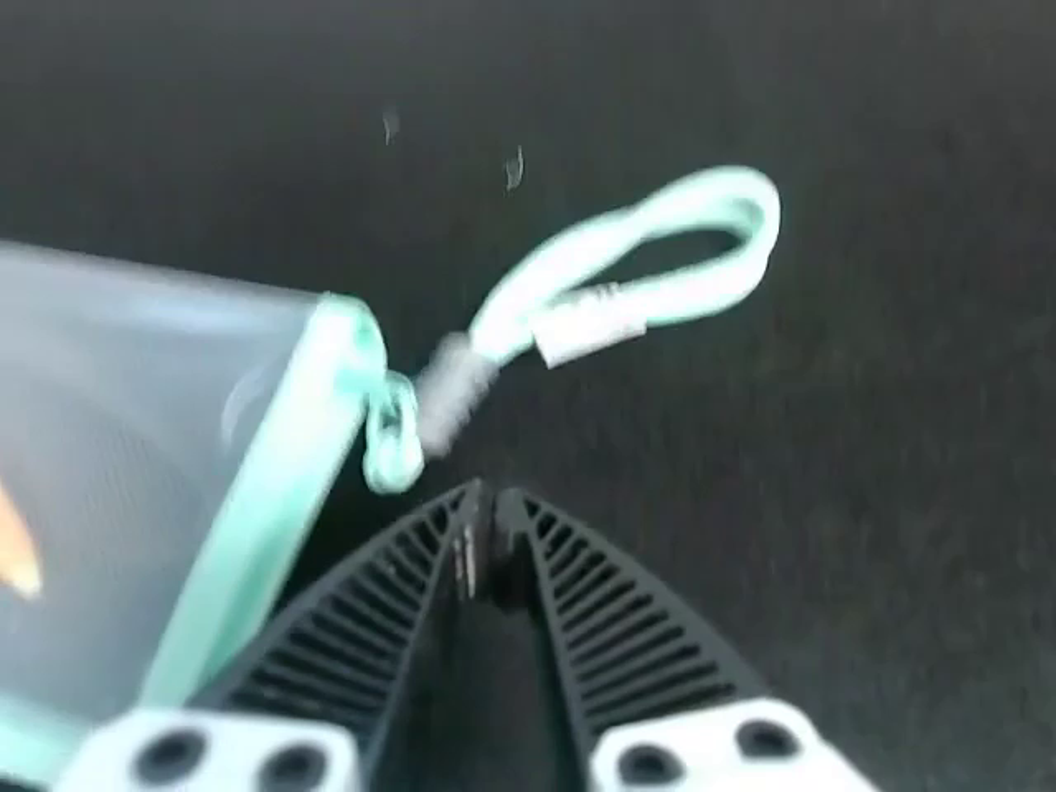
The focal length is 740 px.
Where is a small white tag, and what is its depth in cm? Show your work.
Pixel: (596, 320)
Edges: (537, 341), (628, 307)
Apparent size = sqrt((628 - 537)^2 + (341 - 307)^2) = 97 px
Actual size ≈ 3.0 cm
Depth = focal length * actual size / apparent size = 740 * 3.0 / 97 = 22.9 cm
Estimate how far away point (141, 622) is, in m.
0.17
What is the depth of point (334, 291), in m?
0.23
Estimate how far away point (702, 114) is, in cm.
28.1
